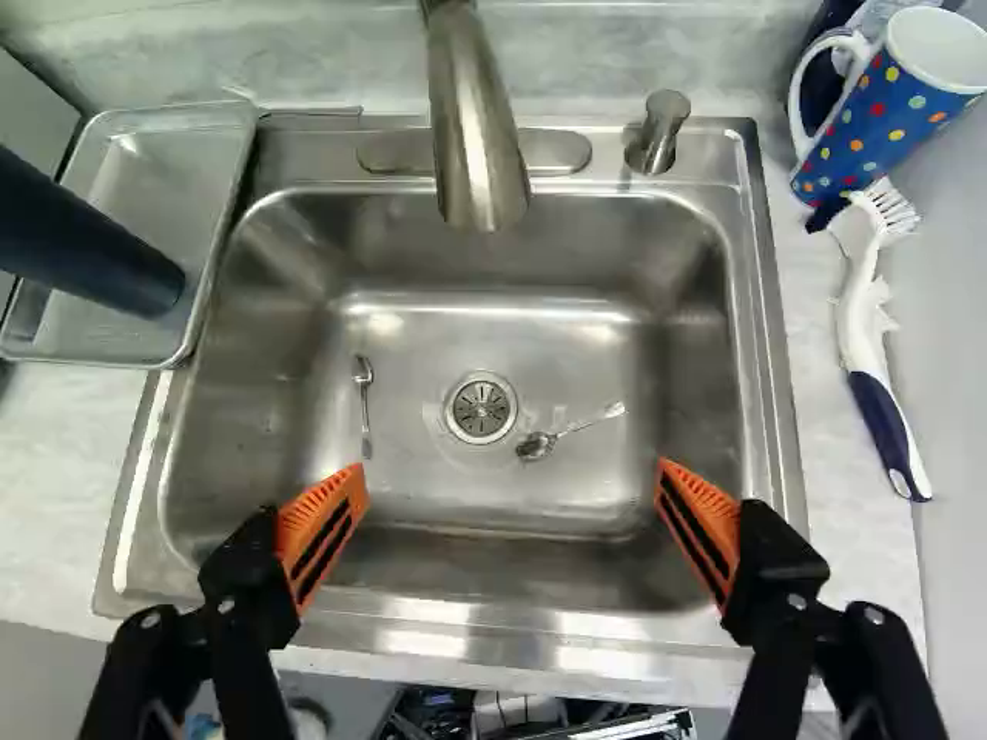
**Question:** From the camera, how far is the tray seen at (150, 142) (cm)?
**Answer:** 44.2 centimeters.

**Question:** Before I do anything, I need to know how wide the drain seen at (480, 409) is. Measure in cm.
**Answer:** I'd say 11.2 centimeters.

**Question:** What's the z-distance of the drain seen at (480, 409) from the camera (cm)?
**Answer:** Depth: 57.6 centimeters.

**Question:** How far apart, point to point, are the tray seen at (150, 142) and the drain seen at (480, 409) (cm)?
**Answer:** Roughly 54.2 centimeters.

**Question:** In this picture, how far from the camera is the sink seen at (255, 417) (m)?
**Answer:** Around 0.439 meters.

